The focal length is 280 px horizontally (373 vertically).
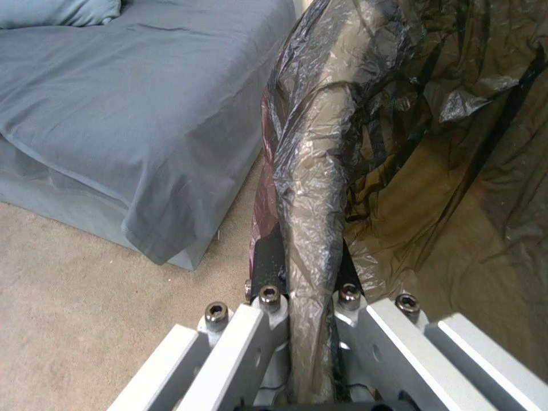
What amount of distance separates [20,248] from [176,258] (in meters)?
0.455

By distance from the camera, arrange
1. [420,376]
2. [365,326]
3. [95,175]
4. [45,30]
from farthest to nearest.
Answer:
[45,30] > [95,175] > [365,326] > [420,376]

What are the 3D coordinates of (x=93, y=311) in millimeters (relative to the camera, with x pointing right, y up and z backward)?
(-380, -164, -589)

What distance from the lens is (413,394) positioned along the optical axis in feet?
0.234

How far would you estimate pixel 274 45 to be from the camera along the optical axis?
0.713m

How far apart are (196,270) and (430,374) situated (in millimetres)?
600

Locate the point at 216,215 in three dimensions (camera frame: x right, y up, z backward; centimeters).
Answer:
(-11.0, -0.9, -55.4)

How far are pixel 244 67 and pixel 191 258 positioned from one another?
33.2 cm

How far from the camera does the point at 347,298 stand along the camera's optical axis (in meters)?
0.098

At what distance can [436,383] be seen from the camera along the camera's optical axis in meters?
0.066

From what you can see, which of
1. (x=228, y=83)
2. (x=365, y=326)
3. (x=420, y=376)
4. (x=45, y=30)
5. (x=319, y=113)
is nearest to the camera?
(x=420, y=376)

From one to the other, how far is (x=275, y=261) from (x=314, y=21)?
3.61 inches

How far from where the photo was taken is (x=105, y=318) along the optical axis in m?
0.578

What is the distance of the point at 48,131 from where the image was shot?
0.483 m

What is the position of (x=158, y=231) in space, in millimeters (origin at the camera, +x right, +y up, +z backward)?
(-189, -27, -465)

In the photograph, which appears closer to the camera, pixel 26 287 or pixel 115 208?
pixel 115 208

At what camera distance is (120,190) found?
17.93 inches

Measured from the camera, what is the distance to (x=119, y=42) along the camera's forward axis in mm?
694

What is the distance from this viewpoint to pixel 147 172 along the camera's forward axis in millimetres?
430

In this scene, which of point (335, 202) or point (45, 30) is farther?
point (45, 30)

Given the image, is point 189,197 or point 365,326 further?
point 189,197

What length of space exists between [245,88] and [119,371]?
1.610 ft

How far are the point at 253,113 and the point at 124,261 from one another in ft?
1.315
